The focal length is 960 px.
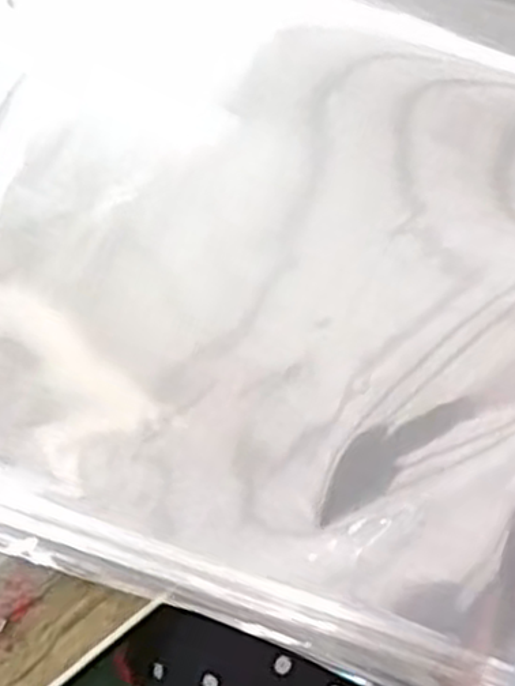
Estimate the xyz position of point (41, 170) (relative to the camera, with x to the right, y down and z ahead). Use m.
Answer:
(-0.080, -0.065, 0.375)

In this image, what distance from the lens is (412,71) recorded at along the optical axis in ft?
1.186

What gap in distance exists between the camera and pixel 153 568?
13.03 inches

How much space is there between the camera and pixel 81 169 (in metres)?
0.375

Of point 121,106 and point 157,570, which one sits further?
point 121,106

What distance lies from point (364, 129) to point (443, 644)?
0.624 ft

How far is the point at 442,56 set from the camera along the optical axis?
35.8 centimetres

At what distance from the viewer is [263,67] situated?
0.377m

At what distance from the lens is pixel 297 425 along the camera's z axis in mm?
344

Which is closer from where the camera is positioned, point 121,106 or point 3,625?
point 3,625

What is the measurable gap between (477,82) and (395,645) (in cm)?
20.6

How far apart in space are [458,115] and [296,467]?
0.483 ft

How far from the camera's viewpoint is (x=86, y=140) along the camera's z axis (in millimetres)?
378

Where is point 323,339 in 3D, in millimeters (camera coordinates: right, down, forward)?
(25, -1, 358)

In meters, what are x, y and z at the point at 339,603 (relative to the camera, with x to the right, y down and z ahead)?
(0.028, 0.086, 0.318)

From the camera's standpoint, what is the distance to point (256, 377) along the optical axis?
353 millimetres

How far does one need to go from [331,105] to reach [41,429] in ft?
0.527

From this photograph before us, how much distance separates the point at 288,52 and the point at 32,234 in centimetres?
12.0

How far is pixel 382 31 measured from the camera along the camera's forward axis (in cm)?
36.3

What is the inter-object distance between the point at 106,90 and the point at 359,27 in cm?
10.1
